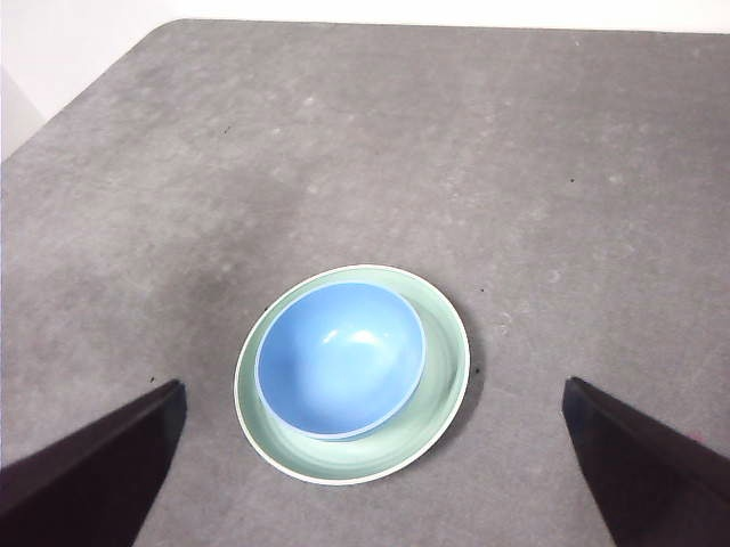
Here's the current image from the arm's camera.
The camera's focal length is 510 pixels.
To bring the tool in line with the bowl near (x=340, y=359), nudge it left.
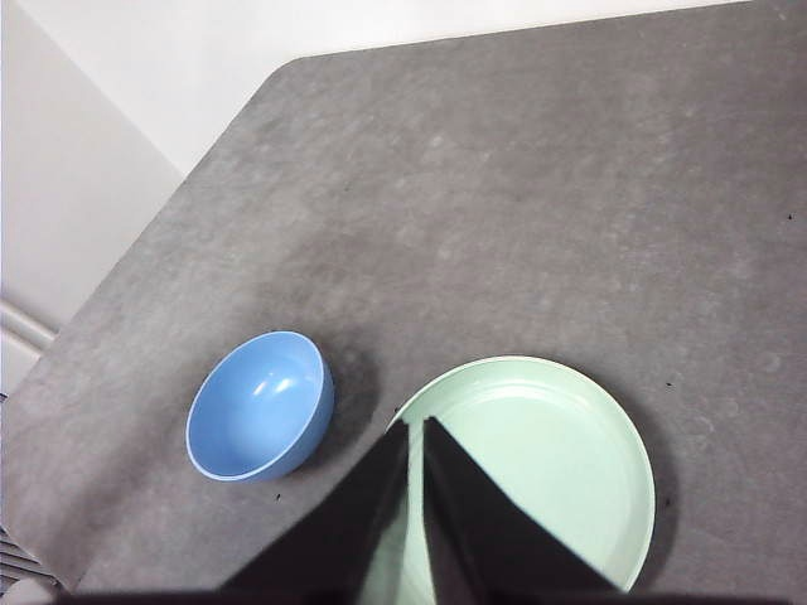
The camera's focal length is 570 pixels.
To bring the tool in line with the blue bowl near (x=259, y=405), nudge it left.
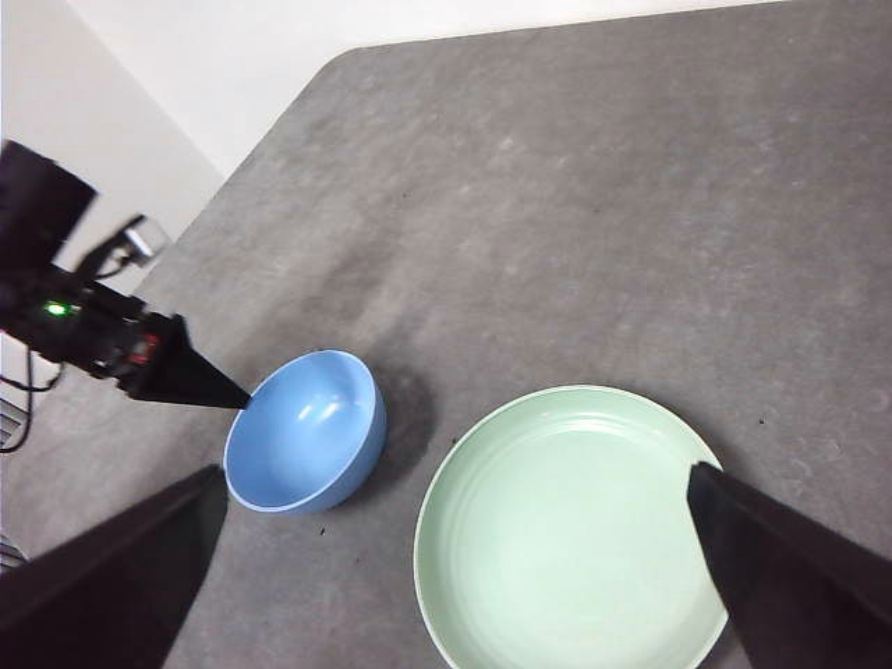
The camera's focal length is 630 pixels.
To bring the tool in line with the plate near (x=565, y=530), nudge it right.
